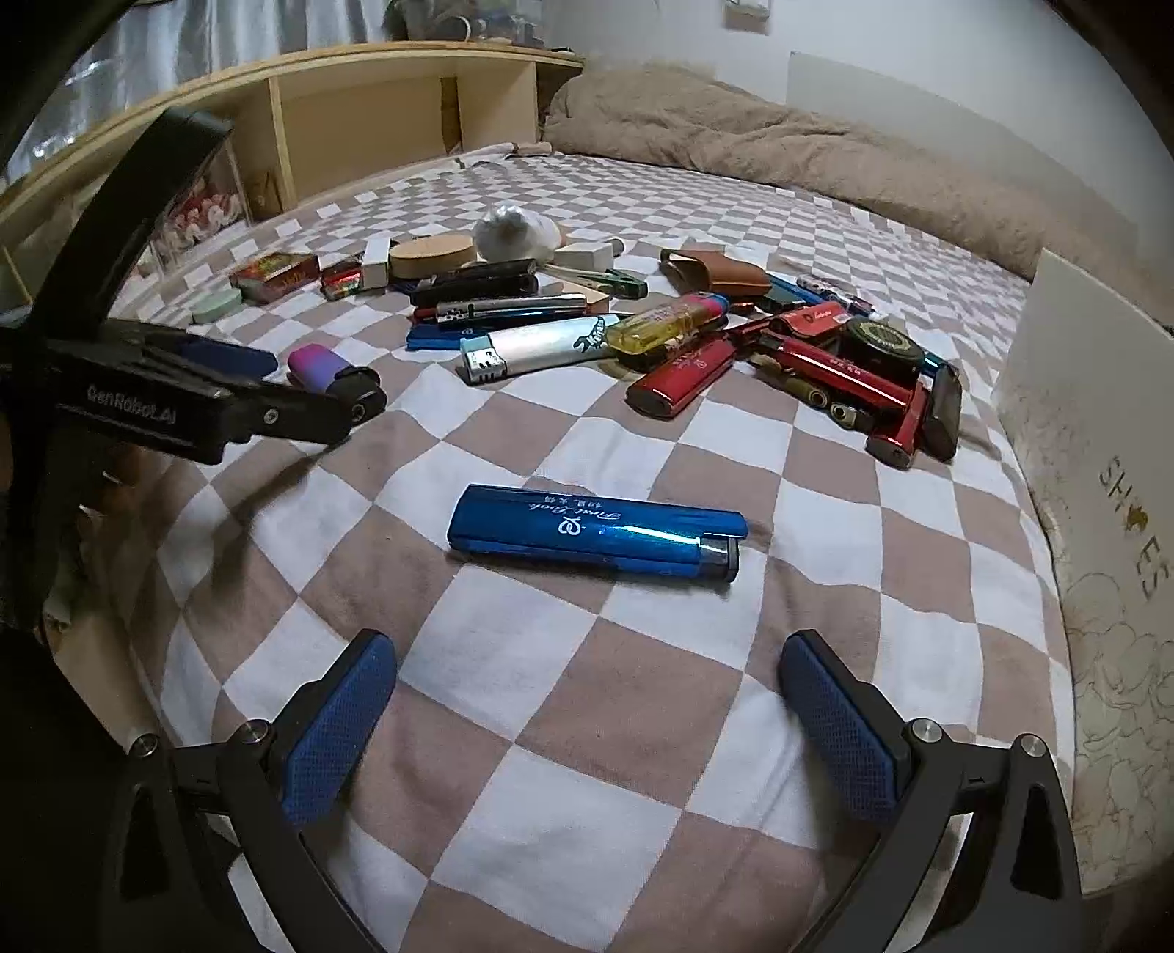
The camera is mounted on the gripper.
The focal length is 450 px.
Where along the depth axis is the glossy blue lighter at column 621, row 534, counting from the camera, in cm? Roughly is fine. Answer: 12cm.
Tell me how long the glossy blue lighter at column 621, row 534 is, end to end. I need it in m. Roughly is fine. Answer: 0.08m.
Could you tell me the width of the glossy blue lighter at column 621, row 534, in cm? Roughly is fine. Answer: 2cm.
